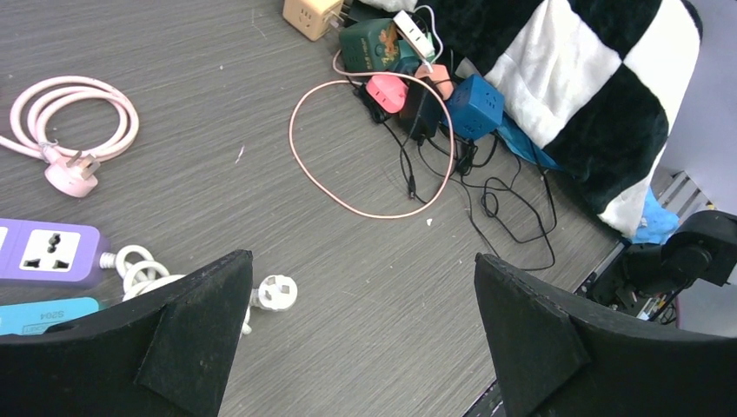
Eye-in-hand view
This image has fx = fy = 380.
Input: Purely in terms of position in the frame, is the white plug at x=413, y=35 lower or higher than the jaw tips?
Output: The white plug at x=413, y=35 is higher in the frame.
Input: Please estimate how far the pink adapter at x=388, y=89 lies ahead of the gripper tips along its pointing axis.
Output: Still 35.9 centimetres.
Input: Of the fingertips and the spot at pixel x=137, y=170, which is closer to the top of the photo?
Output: The spot at pixel x=137, y=170 is closer to the top edge than the fingertips.
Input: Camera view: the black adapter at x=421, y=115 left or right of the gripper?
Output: Right, no doubt.
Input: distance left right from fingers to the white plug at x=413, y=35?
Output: About 5.9 centimetres to the right, I think.
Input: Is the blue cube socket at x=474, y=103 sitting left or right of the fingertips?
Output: The answer is right.
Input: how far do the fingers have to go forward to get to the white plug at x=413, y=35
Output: 38.8 centimetres in the pointing direction.
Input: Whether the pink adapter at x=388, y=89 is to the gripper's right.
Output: yes
